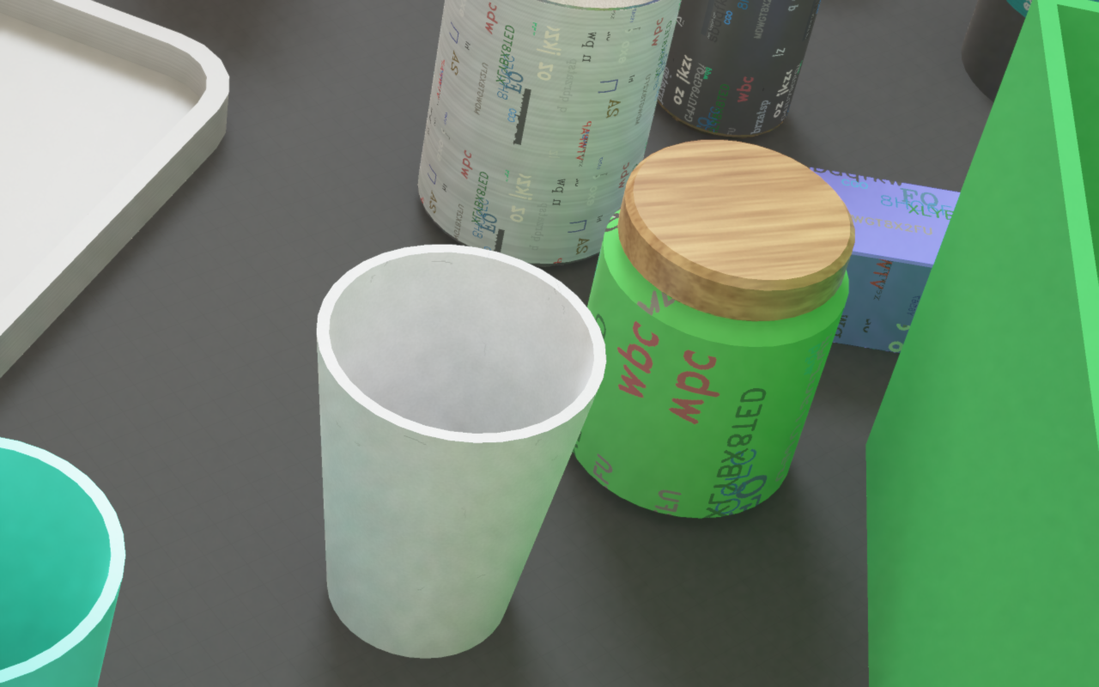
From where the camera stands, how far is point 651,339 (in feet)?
1.859

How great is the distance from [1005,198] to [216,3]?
0.358 metres

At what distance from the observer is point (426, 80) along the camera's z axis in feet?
2.484

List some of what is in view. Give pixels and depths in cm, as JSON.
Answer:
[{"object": "cup", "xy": [433, 491], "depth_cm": 50.1}]

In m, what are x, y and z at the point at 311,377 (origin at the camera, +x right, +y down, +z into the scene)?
(-0.073, 0.010, 0.631)

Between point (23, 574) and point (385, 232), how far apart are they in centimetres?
23.1

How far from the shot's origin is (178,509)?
58.2 centimetres

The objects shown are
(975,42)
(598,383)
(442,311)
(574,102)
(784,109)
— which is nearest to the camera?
(598,383)

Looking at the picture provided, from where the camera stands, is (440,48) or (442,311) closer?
(442,311)

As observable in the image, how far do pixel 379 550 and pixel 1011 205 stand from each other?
0.601ft

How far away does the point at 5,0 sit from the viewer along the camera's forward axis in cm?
73.5

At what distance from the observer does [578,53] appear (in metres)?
0.625

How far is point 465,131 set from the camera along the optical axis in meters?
0.657

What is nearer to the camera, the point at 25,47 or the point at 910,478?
the point at 910,478

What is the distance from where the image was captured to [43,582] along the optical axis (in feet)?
1.597

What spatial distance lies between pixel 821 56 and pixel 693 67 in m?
0.092

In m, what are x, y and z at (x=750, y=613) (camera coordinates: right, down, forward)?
(0.058, 0.078, 0.588)

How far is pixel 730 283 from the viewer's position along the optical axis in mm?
548
